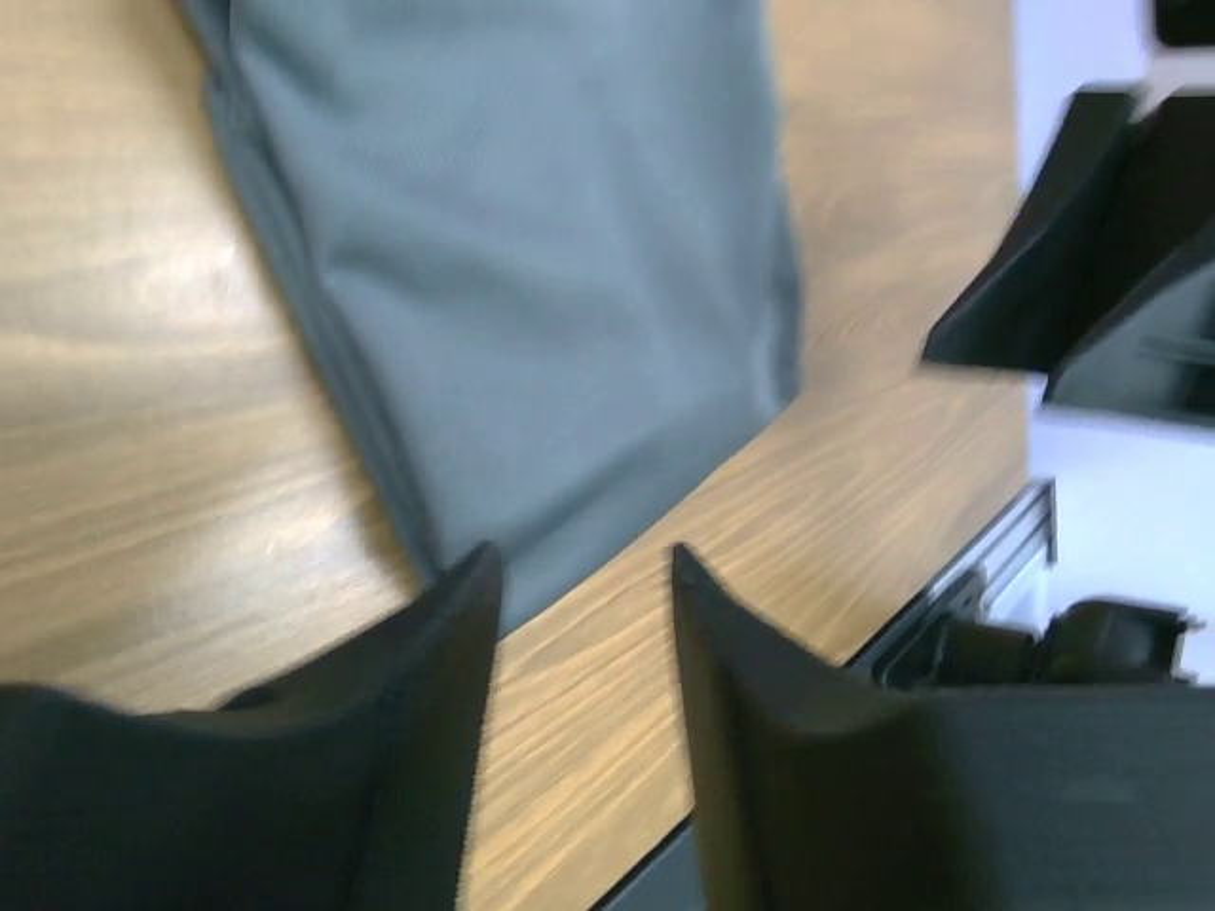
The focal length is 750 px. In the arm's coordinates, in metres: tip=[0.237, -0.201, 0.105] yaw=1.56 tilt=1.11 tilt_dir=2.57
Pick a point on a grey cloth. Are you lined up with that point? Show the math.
Grey cloth: at (517, 204)
Going straight down, the gripper lands at: (361, 528)
Gap right in the picture ≈ 0.042 m
Gap up in the picture ≈ 0.097 m
Picture right, in the arm's axes = (cos(yaw), sin(yaw)) = (cos(1.56), sin(1.56)) = (0.011, 1.000)
Picture up, in the arm's axes = (-sin(yaw), cos(yaw)) = (-1.000, 0.011)
Move = gap right × picture right + gap up × picture up = 0.042 × (0.011, 1.000) + 0.097 × (-1.000, 0.011) = (-0.097, 0.043) m
Goal = tip + move = (0.237, -0.201) + (-0.097, 0.043) = (0.140, -0.158) m
Length of the move = √((-0.097)² + 0.043²) = 0.106 m
Lined up (within 0.02 m)? 0.106 ≥ 0.02, so no
